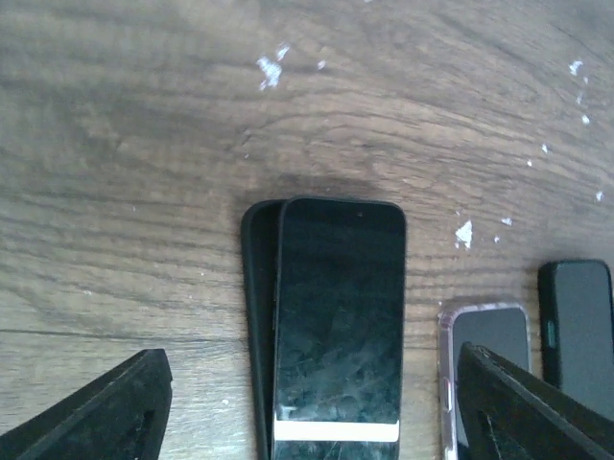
point [289, 332] camera range: 0.18 meters
point [585, 303] camera range: 0.29 meters
point [485, 64] camera range: 0.27 meters
point [129, 363] camera range: 0.08 meters
point [436, 33] camera range: 0.26 meters
